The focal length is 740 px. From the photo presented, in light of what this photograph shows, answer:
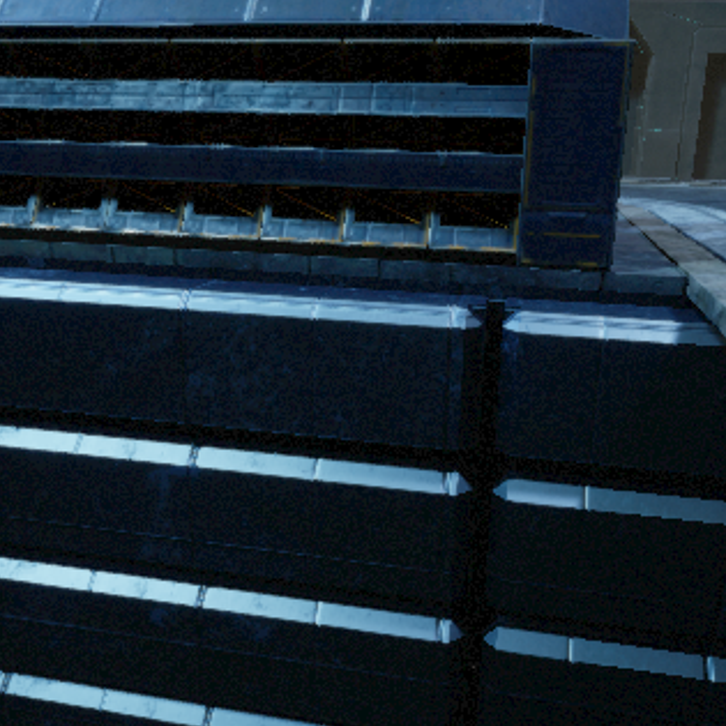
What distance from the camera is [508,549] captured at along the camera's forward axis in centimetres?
407

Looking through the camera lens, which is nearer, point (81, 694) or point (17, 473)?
point (17, 473)

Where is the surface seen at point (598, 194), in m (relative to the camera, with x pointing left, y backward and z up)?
(-1.25, -3.84, 0.89)

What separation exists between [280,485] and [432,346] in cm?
123

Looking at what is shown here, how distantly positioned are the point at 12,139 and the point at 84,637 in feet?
10.7

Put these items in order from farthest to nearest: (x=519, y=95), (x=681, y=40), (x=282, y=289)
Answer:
(x=681, y=40) > (x=282, y=289) > (x=519, y=95)

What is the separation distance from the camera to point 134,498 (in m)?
4.54

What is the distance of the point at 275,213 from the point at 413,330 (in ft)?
3.99

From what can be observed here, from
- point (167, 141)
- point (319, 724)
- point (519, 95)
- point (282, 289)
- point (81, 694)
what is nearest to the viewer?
point (519, 95)

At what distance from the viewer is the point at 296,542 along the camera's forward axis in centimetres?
437

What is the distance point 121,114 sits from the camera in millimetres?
4529

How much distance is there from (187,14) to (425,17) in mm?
1366

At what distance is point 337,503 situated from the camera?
4.23 meters

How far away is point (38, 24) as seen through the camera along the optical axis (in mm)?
4374

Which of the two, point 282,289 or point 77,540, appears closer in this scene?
point 282,289

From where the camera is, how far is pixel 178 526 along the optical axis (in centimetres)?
453

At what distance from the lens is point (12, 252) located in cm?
474

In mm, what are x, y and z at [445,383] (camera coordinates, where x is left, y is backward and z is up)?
(-443, -3878, -106)

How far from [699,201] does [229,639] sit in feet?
24.5

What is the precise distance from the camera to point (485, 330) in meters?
4.08

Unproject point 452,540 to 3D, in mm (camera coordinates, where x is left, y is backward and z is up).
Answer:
(-509, -4133, -990)

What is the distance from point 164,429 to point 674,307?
3.06 m

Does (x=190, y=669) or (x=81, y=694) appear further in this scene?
(x=81, y=694)
